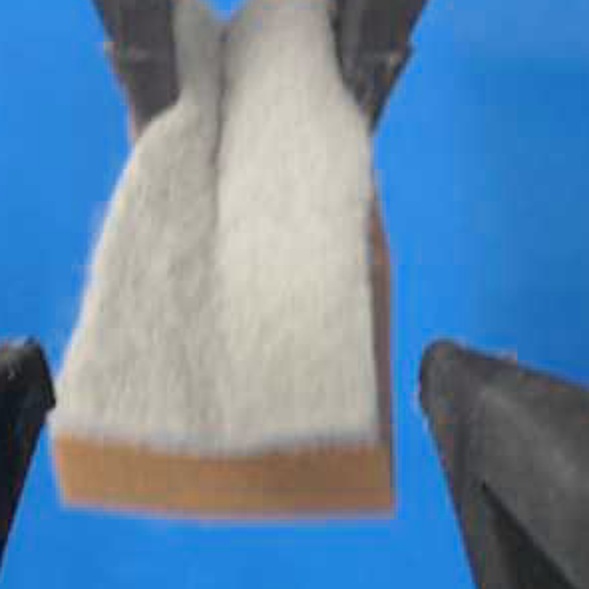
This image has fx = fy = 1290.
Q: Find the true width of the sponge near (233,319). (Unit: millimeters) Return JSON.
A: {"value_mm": 50}
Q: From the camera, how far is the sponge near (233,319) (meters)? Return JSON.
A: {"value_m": 0.22}
